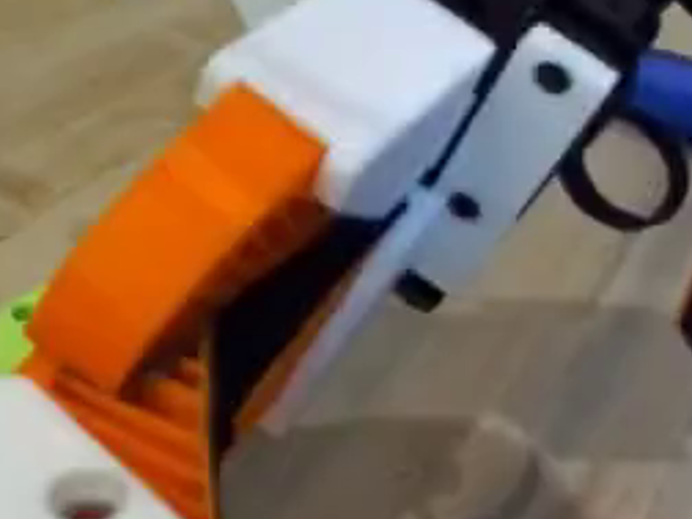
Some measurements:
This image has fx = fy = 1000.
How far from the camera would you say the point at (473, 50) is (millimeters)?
~187 mm.
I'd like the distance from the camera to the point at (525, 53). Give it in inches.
~7.5 in.
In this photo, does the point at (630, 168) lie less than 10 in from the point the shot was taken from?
No.
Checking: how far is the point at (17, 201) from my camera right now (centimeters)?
~45.3 cm.
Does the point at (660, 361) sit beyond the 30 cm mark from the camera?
Yes.
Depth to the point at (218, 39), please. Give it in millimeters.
~623 mm.
